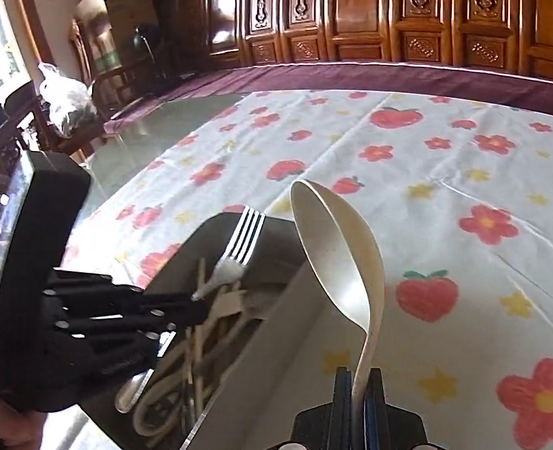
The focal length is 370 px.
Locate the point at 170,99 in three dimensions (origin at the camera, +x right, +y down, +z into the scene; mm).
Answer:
(-466, -540, 1492)

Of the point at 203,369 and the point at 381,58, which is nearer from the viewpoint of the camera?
the point at 203,369

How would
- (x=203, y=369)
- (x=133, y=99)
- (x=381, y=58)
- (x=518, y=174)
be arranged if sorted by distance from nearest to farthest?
(x=203, y=369) → (x=518, y=174) → (x=381, y=58) → (x=133, y=99)

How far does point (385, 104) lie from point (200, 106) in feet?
1.537

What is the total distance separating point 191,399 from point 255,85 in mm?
1217

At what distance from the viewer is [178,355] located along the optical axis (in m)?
0.277

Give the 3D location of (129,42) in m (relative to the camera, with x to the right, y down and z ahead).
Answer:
(-0.810, -0.966, 1.693)

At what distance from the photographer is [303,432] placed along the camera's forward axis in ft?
0.273

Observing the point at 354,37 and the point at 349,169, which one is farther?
the point at 354,37

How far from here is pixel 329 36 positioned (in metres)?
1.310

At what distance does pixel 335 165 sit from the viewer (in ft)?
1.503

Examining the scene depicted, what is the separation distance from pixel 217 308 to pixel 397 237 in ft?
0.562

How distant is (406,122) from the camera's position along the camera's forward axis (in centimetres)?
51.0

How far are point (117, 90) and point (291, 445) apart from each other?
1.912 meters

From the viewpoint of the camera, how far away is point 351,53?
1.286 meters

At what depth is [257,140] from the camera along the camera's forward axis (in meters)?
0.588

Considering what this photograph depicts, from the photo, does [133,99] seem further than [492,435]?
Yes

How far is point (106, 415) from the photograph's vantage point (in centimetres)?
22.9

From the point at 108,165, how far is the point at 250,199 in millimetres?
478

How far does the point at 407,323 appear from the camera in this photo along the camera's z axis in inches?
10.01

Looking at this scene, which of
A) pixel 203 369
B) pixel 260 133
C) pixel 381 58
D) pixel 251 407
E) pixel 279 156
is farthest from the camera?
pixel 381 58

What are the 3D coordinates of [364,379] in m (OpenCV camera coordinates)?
(0.026, 0.046, 0.103)

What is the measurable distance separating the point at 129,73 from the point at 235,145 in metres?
1.431
